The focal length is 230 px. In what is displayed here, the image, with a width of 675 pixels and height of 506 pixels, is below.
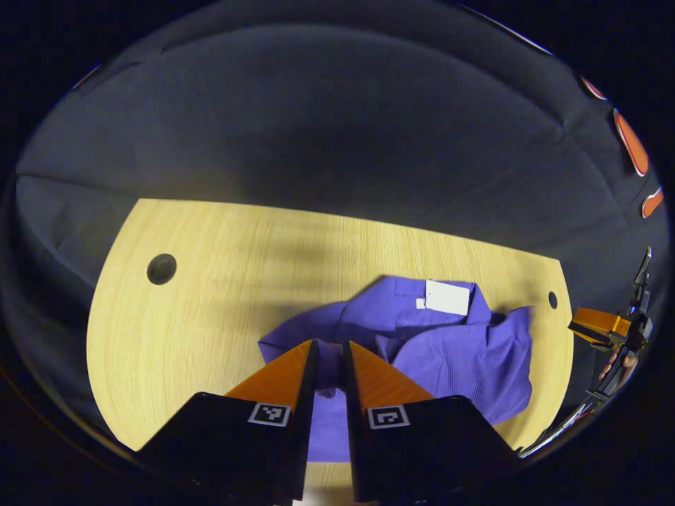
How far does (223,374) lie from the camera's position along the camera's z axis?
0.223 m

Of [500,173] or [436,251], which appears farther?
[436,251]

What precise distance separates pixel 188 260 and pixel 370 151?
12.27 inches

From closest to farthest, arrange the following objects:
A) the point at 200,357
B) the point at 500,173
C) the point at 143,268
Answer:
the point at 500,173
the point at 200,357
the point at 143,268

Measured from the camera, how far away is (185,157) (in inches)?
7.79

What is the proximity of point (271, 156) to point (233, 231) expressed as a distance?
17.7cm

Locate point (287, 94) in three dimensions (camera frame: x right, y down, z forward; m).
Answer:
(-0.039, -0.143, 0.133)

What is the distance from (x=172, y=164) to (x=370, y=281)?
33.5cm

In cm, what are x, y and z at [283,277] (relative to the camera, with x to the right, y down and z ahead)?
(-7.8, 3.9, 31.2)

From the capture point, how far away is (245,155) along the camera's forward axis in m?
0.207

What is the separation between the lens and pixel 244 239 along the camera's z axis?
33.3 centimetres

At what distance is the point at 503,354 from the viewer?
26.8 cm

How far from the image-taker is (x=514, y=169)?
0.179 m

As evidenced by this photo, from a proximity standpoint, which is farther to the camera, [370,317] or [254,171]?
[370,317]

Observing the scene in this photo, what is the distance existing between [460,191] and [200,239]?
39.3 cm

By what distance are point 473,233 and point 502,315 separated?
0.188m

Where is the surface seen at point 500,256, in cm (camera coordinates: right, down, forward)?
(35.9, 0.5, 40.3)

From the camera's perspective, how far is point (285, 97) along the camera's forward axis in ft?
0.445

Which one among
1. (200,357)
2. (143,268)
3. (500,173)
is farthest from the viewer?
(143,268)

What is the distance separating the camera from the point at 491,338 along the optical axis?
0.926 ft

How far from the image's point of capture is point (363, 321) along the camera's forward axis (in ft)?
0.931

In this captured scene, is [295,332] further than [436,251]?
No

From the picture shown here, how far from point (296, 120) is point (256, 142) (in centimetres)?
5.1
